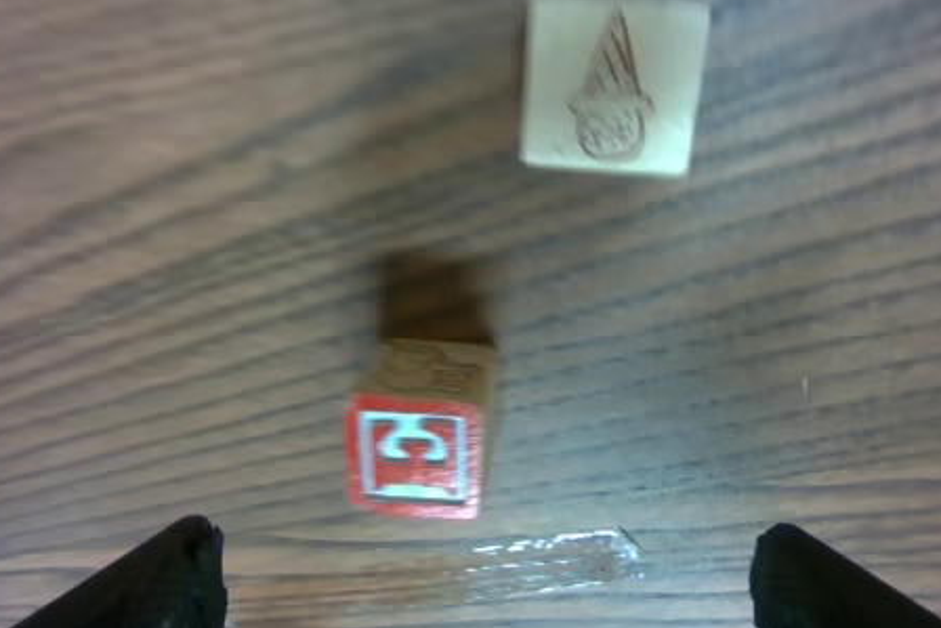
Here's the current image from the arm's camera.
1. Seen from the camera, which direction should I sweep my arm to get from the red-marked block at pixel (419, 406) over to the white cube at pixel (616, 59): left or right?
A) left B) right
B
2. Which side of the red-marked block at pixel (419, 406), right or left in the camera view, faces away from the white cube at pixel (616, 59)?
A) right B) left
B
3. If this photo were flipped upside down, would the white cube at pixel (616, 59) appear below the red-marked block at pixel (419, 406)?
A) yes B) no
A
